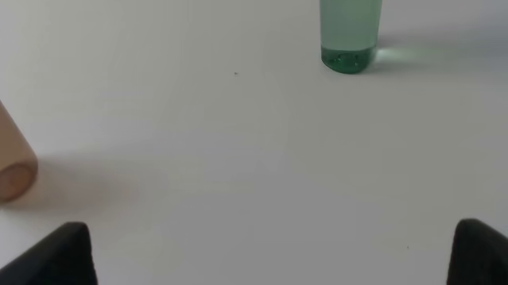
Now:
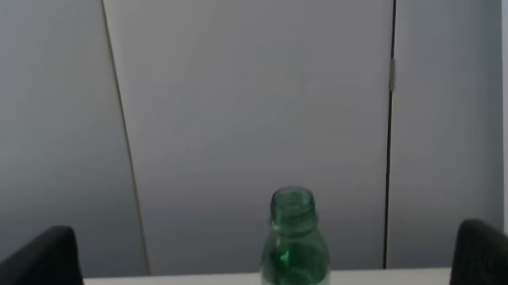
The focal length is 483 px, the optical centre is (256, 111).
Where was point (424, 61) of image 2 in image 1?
out of view
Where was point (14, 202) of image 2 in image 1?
out of view
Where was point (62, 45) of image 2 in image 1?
out of view
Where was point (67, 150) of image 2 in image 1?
out of view
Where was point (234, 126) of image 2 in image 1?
out of view
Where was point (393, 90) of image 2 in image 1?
out of view
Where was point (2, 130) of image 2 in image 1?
out of view
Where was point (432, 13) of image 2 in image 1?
out of view
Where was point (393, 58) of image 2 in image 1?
out of view
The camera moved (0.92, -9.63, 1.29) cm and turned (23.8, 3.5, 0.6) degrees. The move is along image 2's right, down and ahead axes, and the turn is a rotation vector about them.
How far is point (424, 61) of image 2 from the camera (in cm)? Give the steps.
In image 1: out of view, so can't triangulate
Depth ≈ 65.6 cm
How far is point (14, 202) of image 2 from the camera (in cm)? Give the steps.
In image 1: out of view, so can't triangulate
Depth ≈ 78.0 cm
